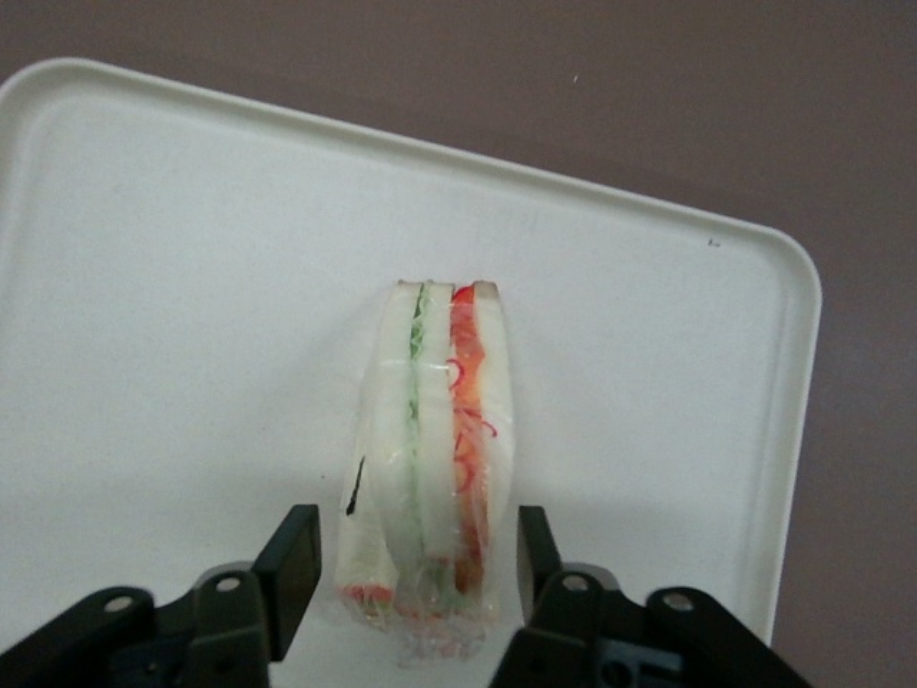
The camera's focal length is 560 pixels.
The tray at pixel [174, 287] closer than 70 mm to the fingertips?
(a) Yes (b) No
(b)
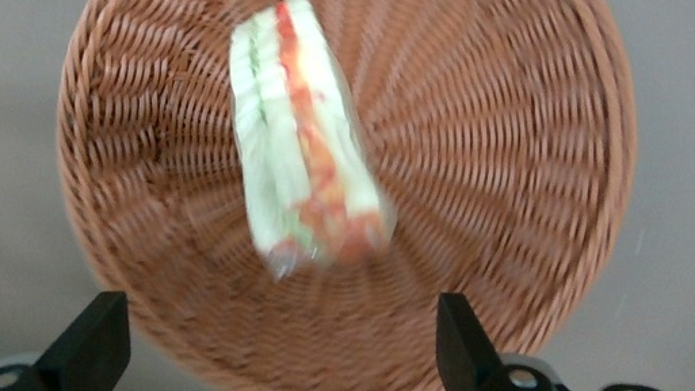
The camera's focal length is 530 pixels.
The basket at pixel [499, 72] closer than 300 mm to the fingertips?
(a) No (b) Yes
(b)
